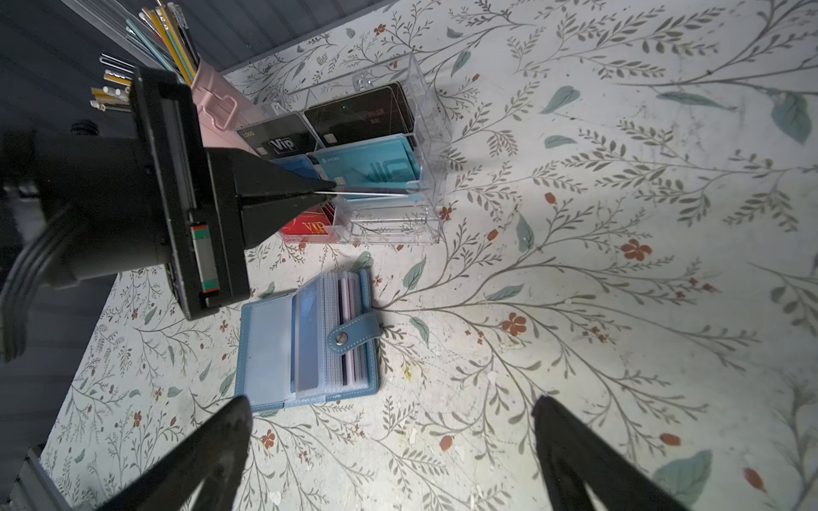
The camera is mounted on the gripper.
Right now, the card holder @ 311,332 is 7 in from the gripper tips.
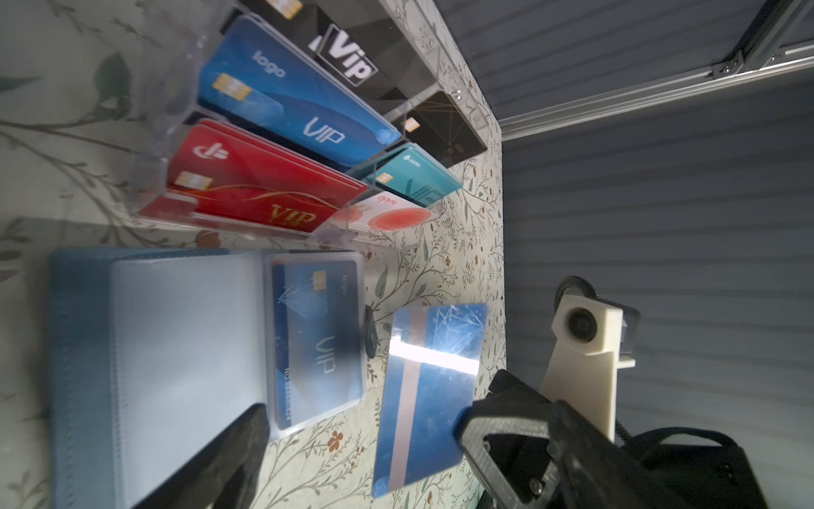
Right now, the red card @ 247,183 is 4 in from the gripper tips.
